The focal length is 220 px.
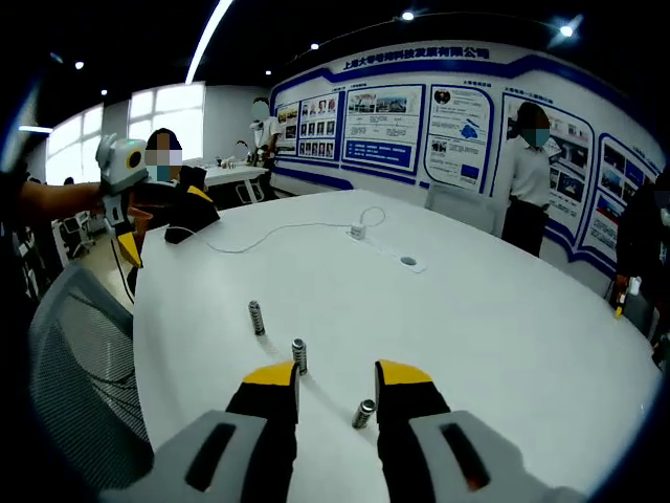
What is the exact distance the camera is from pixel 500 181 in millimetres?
971

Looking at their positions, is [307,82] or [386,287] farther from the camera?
[307,82]

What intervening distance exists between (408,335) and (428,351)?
1.63 inches

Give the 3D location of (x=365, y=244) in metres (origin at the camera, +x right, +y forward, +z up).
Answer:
(0.073, 0.594, 0.039)

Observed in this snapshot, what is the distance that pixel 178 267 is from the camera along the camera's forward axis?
42.1cm

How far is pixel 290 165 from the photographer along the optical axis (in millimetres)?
3918

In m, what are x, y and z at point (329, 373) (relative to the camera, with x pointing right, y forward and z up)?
(-0.012, 0.250, -0.143)

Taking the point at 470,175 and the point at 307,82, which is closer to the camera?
the point at 470,175

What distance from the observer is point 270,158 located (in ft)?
8.261

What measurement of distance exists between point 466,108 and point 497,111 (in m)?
0.321

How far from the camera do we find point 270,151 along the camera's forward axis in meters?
2.502

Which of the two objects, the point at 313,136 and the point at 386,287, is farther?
the point at 313,136

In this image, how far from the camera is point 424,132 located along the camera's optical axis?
6.198ft

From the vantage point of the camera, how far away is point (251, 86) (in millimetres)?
3378

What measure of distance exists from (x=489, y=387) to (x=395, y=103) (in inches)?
104.47

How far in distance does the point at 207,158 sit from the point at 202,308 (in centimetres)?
456.1

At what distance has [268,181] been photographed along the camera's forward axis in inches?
104.94
